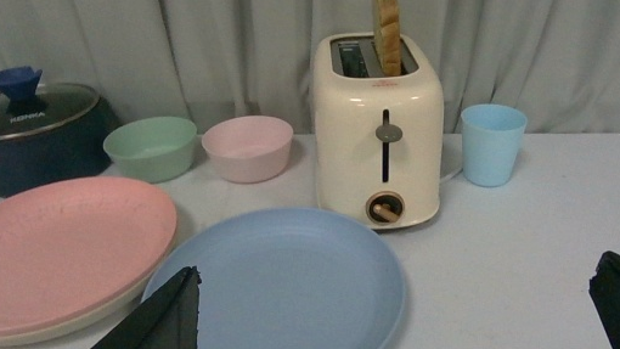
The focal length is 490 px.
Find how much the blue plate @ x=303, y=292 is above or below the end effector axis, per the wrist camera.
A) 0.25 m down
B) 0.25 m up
A)
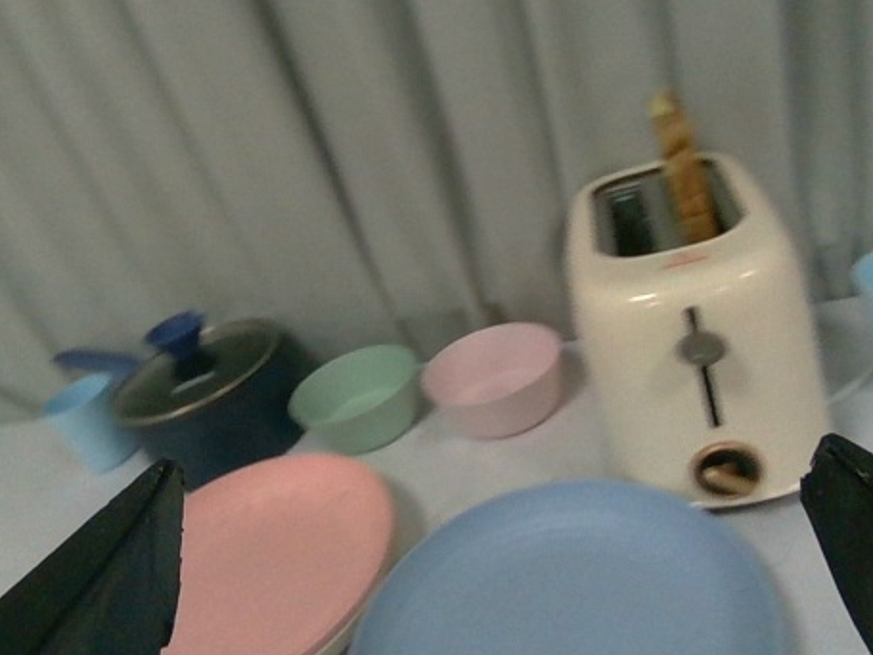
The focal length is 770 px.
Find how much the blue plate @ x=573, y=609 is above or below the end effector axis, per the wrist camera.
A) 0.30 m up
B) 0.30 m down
B)
